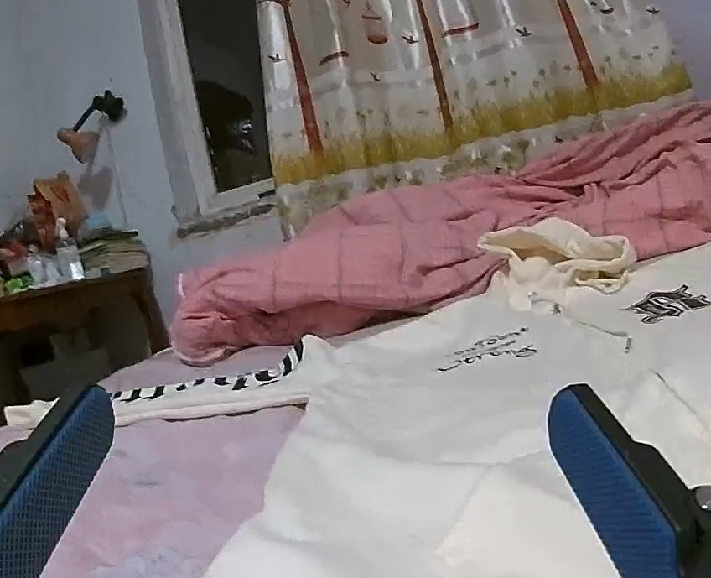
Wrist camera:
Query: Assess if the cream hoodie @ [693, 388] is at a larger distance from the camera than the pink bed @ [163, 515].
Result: No
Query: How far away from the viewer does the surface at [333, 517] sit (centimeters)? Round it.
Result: 26
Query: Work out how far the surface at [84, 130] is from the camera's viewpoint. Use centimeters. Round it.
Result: 173
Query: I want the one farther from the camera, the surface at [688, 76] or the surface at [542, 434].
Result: surface at [688, 76]
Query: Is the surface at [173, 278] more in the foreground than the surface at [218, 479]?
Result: No
